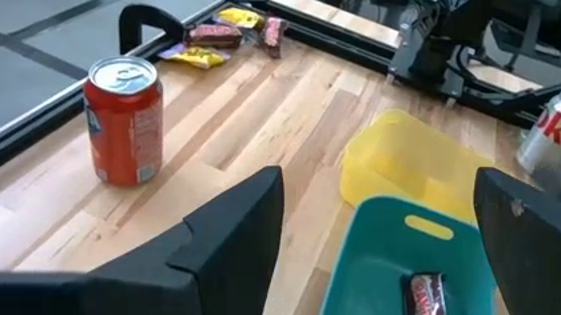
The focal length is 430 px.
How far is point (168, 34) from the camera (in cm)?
64.4
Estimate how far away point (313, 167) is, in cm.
52.7
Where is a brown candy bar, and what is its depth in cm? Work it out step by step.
Position in the image: (210, 35)
Edges: (187, 36), (241, 36)
Span in pixels = 241 - 187 = 54 px
Actual span ~ 7.9 cm
Distance = focal length * actual span / span in pixels = 430 * 7.9 / 54 = 62.9 cm
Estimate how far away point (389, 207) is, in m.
0.410
